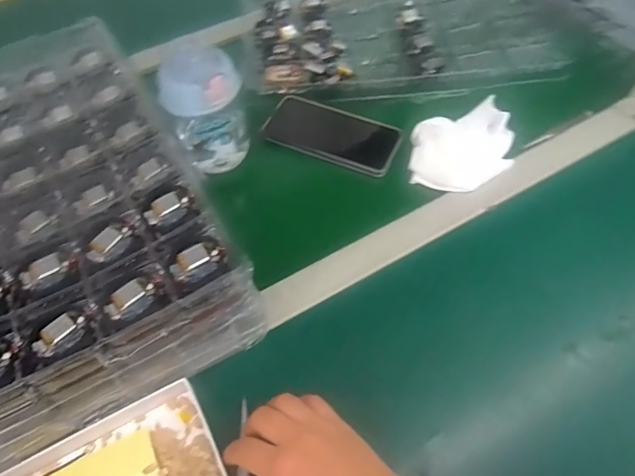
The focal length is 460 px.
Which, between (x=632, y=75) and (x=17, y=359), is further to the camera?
(x=632, y=75)

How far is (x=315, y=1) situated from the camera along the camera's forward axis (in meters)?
0.726

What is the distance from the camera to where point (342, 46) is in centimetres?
66.8

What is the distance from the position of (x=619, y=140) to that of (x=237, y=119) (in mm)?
451

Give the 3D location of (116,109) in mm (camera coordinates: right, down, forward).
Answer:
(-222, -141, 496)

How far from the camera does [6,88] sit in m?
0.519

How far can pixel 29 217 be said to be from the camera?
16.76 inches

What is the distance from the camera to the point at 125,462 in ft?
1.169

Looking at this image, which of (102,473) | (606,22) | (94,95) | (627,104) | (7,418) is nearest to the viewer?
(7,418)

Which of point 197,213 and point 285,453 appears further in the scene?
point 197,213

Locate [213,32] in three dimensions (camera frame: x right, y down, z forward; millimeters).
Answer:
(-156, -304, 677)

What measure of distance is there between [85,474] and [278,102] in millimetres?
460

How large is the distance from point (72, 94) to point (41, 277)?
24.5 centimetres

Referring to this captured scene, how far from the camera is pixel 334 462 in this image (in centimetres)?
31.6

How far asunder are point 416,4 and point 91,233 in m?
0.595

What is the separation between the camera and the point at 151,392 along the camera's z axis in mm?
367

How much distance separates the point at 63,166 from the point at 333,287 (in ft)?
0.994

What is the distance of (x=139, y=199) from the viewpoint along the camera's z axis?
0.420 meters

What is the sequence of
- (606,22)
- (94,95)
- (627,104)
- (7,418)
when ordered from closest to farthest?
(7,418) → (94,95) → (627,104) → (606,22)

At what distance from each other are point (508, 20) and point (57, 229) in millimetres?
659

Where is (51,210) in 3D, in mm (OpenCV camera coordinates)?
(-259, -26, 431)

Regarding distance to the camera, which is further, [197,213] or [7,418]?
[197,213]

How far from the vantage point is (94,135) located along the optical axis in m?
0.474
